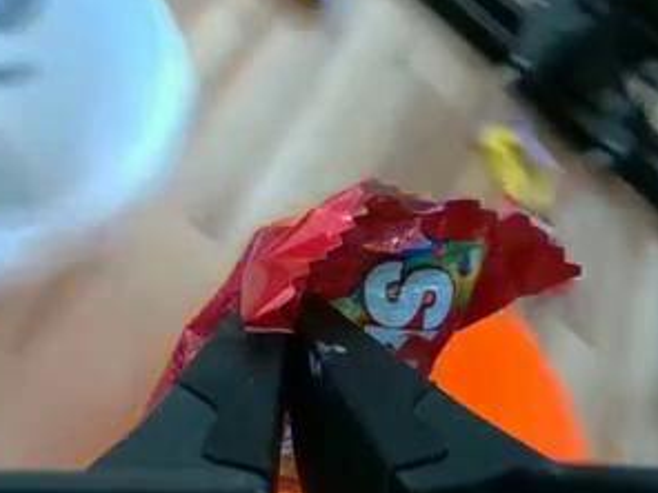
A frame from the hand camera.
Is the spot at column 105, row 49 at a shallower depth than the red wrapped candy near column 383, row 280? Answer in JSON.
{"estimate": false}
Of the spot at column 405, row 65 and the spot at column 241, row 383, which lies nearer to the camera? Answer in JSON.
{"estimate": "spot at column 241, row 383"}
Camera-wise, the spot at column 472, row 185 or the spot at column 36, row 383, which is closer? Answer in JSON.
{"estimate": "spot at column 36, row 383"}
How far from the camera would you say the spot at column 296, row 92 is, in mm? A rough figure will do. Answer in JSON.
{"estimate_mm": 454}
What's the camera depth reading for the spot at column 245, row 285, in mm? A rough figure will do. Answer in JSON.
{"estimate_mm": 102}
